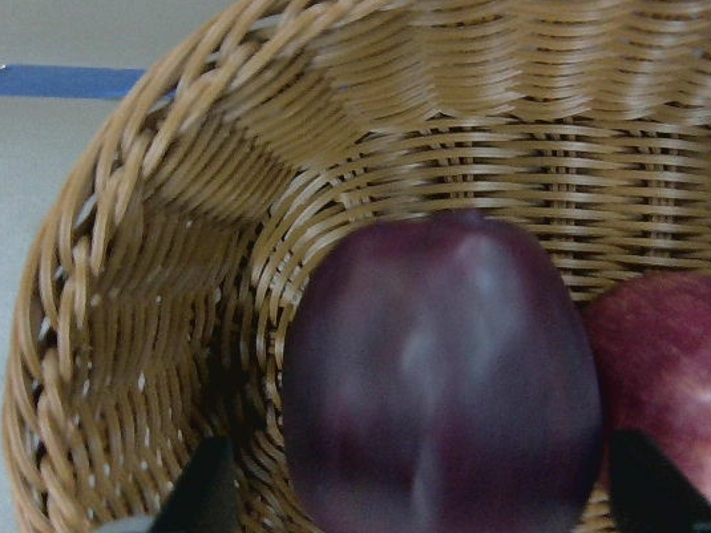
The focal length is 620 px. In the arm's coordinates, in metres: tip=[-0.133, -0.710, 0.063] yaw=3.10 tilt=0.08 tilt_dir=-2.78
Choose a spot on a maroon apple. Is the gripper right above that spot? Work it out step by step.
Maroon apple: pixel (443, 371)
Where the gripper would land: (417, 447)
Gap right in the image ≈ 0.003 m
Gap up in the image ≈ 0.027 m
Image right, in the arm's axes = (cos(yaw), sin(yaw)) = (cos(3.10), sin(3.10)) = (-0.999, 0.042)
Image up, in the arm's axes = (-sin(yaw), cos(yaw)) = (-0.042, -0.999)
Move = gap right × image right + gap up × image up = 0.003 × (-0.999, 0.042) + 0.027 × (-0.042, -0.999) = (-0.004, -0.027) m
New position = tip + move = (-0.133, -0.710) + (-0.004, -0.027) = (-0.137, -0.737) m
Distance to move = √((-0.004)² + (-0.027)²) = 0.027 m
Lined up (within 0.02 m)? 0.027 ≥ 0.02, so no
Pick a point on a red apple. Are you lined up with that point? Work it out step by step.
Red apple: pixel (702, 384)
Where the gripper would land: (417, 447)
Gap right in the image ≈ 0.065 m
Gap up in the image ≈ 0.020 m
Image right, in the arm's axes = (cos(yaw), sin(yaw)) = (cos(3.10), sin(3.10)) = (-0.999, 0.042)
Image up, in the arm's axes = (-sin(yaw), cos(yaw)) = (-0.042, -0.999)
Move = gap right × image right + gap up × image up = 0.065 × (-0.999, 0.042) + 0.020 × (-0.042, -0.999) = (-0.066, -0.017) m
New position = tip + move = (-0.133, -0.710) + (-0.066, -0.017) = (-0.199, -0.727) m
Distance to move = √((-0.066)² + (-0.017)²) = 0.068 m
Lined up (within 0.02 m)? 0.068 ≥ 0.02, so no
